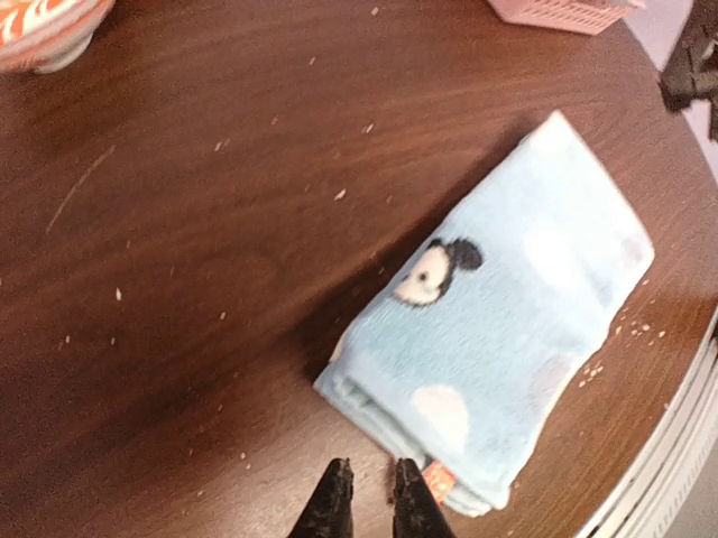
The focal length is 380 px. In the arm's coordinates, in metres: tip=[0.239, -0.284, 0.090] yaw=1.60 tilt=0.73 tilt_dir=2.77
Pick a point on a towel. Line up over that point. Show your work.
Towel: pixel (454, 364)
Going straight down, the gripper lands at: (315, 431)
Offset right in the picture ~ 0.063 m
Offset up in the picture ~ 0.031 m
Picture right, in the arm's axes = (cos(yaw), sin(yaw)) = (cos(1.60), sin(1.60)) = (-0.029, 1.000)
Picture up, in the arm's axes = (-sin(yaw), cos(yaw)) = (-1.000, -0.029)
Move = offset right * picture right + offset up * picture up = 0.063 * (-0.029, 1.000) + 0.031 * (-1.000, -0.029) = (-0.033, 0.062) m
Goal = tip + move = (0.239, -0.284) + (-0.033, 0.062) = (0.206, -0.222) m
Distance to move = sqrt((-0.033)**2 + 0.062**2) = 0.070 m
Lined up before the move (within 0.02 m)? 0.070 >= 0.02, so no
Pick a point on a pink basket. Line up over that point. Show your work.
Pink basket: pixel (574, 16)
Going straight down, the gripper lands at: (315, 431)
Offset right in the picture ~ 0.241 m
Offset up in the picture ~ 0.373 m
Picture right, in the arm's axes = (cos(yaw), sin(yaw)) = (cos(1.60), sin(1.60)) = (-0.029, 1.000)
Picture up, in the arm's axes = (-sin(yaw), cos(yaw)) = (-1.000, -0.029)
Move = offset right * picture right + offset up * picture up = 0.241 * (-0.029, 1.000) + 0.373 * (-1.000, -0.029) = (-0.380, 0.230) m
Goal = tip + move = (0.239, -0.284) + (-0.380, 0.230) = (-0.141, -0.054) m
Distance to move = sqrt((-0.380)**2 + 0.230**2) = 0.444 m
Lined up before the move (within 0.02 m)? 0.444 >= 0.02, so no
